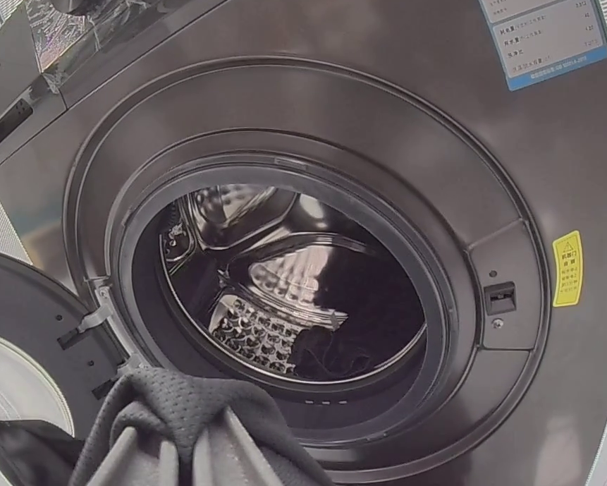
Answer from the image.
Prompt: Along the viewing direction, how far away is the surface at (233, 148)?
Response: Close to 10.1 inches.

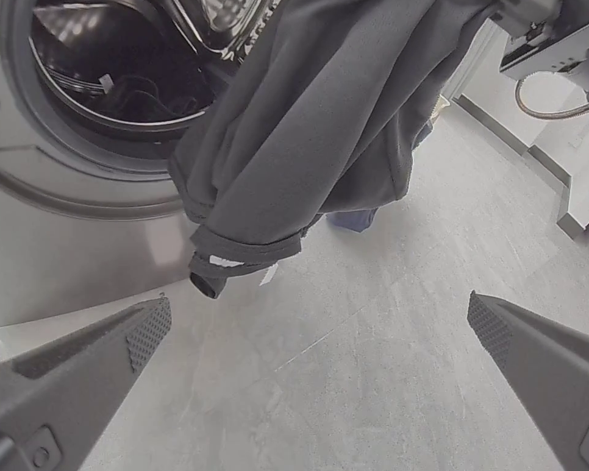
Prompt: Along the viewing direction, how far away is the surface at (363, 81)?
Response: Close to 5.1 inches.

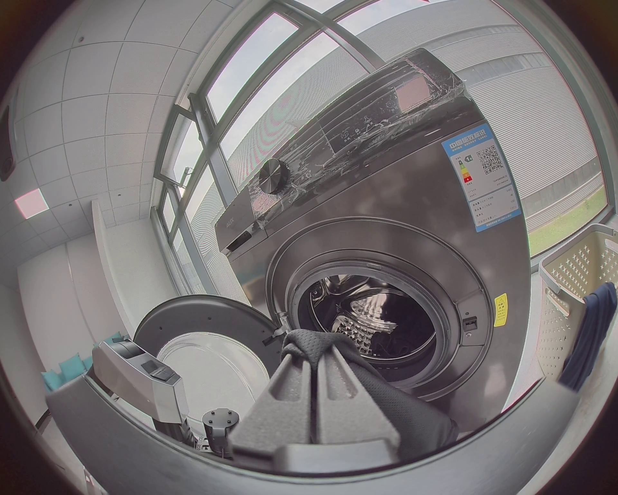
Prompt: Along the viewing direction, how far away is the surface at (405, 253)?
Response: Close to 8.1 inches.

